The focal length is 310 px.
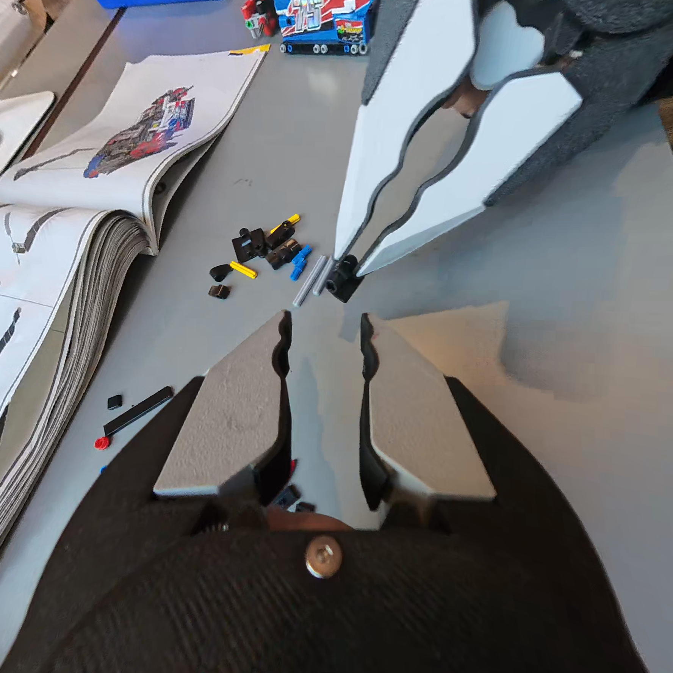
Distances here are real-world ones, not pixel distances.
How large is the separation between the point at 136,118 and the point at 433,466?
0.44 meters

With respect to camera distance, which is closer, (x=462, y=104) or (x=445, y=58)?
(x=445, y=58)

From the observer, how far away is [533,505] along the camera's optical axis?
6.1 centimetres

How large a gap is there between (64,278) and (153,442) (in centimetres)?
18.7

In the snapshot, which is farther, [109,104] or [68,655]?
[109,104]

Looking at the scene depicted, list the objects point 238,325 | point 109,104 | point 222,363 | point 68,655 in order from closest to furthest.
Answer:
point 68,655 < point 222,363 < point 238,325 < point 109,104

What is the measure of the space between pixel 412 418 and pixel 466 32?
129 mm

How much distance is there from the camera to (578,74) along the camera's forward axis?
0.350 ft

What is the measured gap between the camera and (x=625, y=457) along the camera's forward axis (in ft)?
0.43

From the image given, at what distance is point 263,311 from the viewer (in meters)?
0.20

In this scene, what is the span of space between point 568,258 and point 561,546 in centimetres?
16.4

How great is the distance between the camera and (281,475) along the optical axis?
0.07 meters

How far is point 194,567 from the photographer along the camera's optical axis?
0.153 ft

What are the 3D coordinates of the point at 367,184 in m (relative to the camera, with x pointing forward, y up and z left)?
(0.134, 0.065, -0.013)

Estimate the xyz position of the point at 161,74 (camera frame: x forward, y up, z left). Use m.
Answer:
(0.355, 0.302, 0.204)

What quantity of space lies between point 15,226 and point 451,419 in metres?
0.30

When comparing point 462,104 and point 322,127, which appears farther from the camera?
point 322,127

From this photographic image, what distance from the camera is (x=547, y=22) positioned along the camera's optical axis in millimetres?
109

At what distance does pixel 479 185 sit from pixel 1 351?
292mm

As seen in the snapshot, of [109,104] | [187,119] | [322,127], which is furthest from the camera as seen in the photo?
[109,104]

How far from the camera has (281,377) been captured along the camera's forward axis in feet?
0.32

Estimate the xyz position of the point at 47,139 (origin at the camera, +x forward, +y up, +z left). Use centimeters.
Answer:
(36.5, 23.8, 35.2)

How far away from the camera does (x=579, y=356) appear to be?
150mm
